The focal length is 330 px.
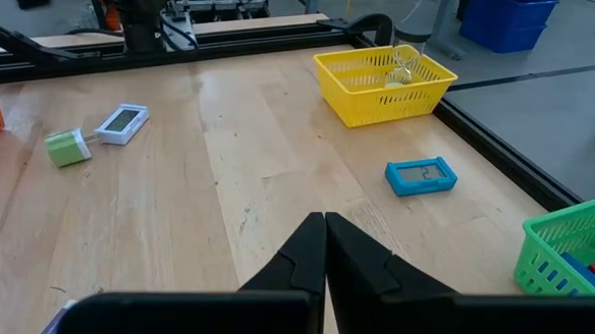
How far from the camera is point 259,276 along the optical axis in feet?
0.211

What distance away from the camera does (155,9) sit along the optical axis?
494 millimetres

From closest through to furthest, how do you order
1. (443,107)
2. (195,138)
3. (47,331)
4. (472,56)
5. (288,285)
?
(288,285) < (47,331) < (195,138) < (443,107) < (472,56)

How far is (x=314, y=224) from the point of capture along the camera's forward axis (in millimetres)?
94

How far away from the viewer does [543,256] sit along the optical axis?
0.730 ft

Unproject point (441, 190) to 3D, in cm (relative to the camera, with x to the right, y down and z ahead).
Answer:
(14.6, 2.4, 33.8)

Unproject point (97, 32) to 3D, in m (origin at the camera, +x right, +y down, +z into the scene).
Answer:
(-0.376, -0.253, 0.609)

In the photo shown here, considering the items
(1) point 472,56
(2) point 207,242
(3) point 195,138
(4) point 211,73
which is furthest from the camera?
(1) point 472,56

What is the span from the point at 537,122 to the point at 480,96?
35.7cm

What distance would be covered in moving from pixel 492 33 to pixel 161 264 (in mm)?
3077

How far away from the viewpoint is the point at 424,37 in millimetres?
398

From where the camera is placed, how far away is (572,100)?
2102 millimetres

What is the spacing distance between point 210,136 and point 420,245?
258mm

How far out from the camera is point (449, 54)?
2.560 metres

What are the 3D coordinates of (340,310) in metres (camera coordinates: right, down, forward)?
(0.011, 0.036, 0.083)

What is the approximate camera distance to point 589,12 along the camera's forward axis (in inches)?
133.59

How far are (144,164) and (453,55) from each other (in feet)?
8.859

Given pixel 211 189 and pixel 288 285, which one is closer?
pixel 288 285

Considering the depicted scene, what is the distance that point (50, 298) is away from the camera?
23.9cm

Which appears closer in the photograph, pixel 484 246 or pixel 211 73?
pixel 484 246

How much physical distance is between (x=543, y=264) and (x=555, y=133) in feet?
6.689

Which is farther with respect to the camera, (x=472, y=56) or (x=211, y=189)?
(x=472, y=56)

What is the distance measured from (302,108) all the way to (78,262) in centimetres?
30.4
